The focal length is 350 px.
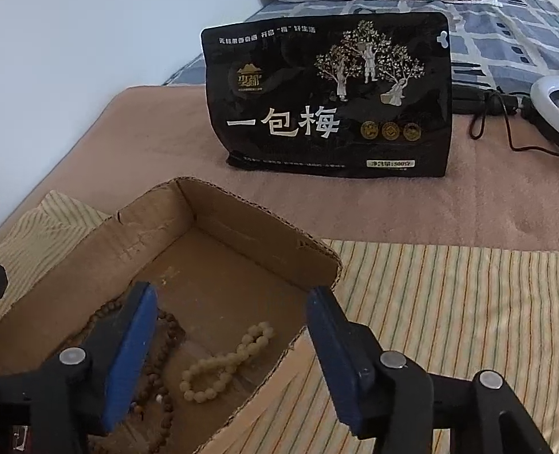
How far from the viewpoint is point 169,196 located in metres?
0.280

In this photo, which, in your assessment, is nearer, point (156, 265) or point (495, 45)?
point (156, 265)

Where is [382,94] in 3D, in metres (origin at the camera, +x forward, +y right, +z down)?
(0.286, 0.094, -0.114)

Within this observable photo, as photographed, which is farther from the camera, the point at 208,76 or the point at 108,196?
the point at 108,196

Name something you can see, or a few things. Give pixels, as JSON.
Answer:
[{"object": "small bracelet", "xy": [224, 363]}]

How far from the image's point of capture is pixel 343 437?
184 millimetres

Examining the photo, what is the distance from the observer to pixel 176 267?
283 mm

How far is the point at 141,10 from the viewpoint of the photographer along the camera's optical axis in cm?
54.7

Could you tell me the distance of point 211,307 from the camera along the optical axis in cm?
25.5

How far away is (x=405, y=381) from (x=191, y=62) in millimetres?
783

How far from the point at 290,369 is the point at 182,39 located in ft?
2.378

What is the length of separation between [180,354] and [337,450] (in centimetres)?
12.6

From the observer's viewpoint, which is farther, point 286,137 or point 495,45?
point 495,45

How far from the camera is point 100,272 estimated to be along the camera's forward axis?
0.256m

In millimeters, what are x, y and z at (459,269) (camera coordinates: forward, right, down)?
(245, 139, 35)

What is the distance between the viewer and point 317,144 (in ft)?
1.076

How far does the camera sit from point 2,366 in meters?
0.200

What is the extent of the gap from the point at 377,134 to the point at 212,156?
0.193 m
